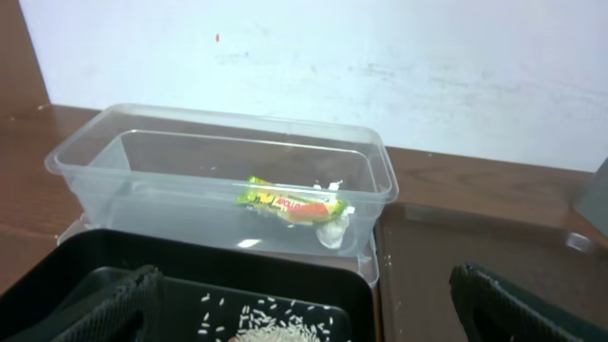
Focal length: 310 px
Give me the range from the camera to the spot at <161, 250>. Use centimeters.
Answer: Depth: 28.3 centimeters.
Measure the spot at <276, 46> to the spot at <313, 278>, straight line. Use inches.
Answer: Close to 16.0 inches.
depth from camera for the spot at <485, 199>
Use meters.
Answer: Roughly 0.481 meters.
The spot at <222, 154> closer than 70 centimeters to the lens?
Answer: yes
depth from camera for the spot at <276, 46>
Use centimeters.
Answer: 53.2 centimeters, roughly.
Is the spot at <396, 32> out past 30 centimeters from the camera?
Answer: yes
